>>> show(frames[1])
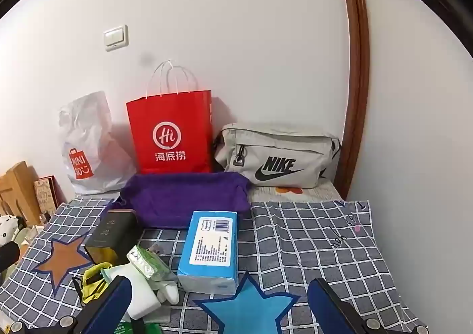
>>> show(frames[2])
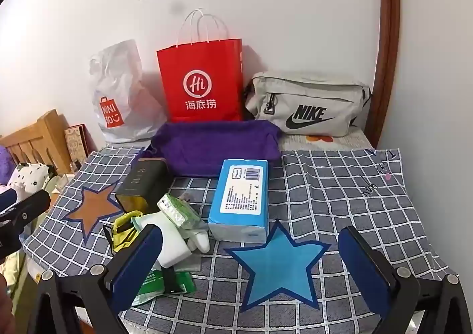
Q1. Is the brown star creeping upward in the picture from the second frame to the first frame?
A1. No

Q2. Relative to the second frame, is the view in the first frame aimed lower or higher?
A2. Higher

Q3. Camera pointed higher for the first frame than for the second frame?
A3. Yes

